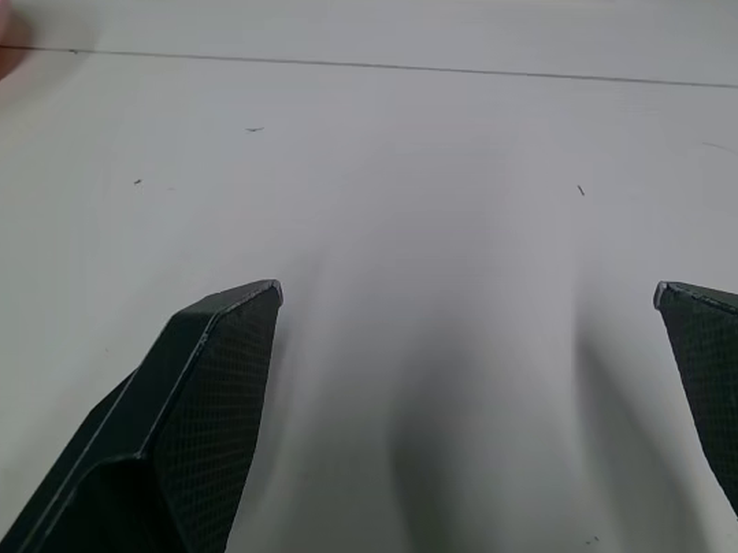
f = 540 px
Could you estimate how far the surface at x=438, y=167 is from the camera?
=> 188 millimetres
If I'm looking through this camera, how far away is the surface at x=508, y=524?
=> 103 millimetres
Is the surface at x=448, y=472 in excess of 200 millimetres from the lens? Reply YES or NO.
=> NO
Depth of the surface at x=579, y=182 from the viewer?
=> 178 millimetres
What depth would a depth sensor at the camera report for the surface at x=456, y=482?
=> 110 millimetres
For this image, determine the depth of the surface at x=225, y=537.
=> 73 millimetres
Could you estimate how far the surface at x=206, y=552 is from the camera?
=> 68 millimetres
